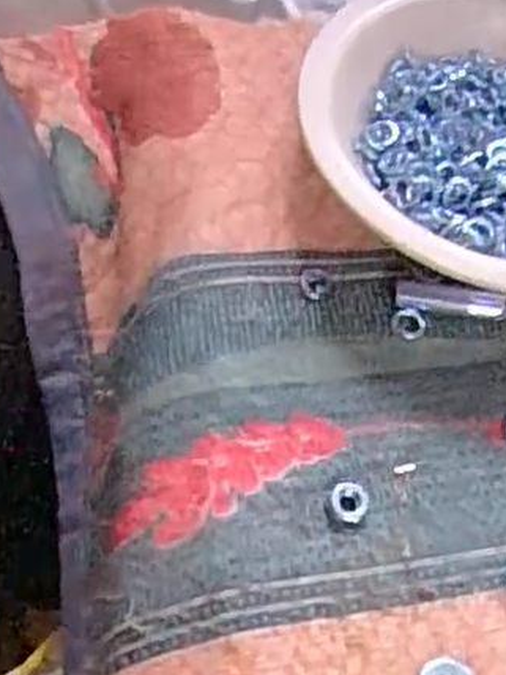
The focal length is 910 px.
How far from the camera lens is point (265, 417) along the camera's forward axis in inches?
12.82

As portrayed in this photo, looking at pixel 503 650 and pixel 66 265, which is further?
pixel 66 265

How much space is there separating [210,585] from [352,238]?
0.150m

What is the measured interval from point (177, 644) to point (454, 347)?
14.7 centimetres

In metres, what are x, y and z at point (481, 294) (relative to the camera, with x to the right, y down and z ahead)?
(0.088, -0.017, 0.346)

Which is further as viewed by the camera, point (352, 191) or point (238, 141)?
point (238, 141)

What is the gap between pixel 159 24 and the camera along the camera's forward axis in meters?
0.420

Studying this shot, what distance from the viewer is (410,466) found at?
323mm

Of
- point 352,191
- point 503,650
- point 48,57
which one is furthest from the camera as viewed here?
point 48,57

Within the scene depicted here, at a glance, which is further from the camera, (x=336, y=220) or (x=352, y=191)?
(x=336, y=220)

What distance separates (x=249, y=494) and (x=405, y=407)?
68 millimetres

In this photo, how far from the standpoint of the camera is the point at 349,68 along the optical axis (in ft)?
1.216

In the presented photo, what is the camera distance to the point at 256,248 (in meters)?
0.357

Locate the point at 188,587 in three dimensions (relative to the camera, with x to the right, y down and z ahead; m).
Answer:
(-0.020, 0.080, 0.299)

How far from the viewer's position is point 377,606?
29.7 centimetres

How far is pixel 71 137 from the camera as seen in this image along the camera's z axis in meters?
0.398

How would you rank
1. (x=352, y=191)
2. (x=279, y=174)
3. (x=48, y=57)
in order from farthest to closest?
(x=48, y=57) > (x=279, y=174) > (x=352, y=191)

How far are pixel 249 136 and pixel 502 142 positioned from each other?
102 mm

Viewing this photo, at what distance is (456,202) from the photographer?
0.343 meters

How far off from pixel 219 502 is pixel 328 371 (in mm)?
65

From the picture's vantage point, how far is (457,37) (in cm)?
38.4

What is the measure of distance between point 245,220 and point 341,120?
0.184 ft

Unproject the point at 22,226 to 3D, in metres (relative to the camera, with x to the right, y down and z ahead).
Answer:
(-0.093, -0.045, 0.375)
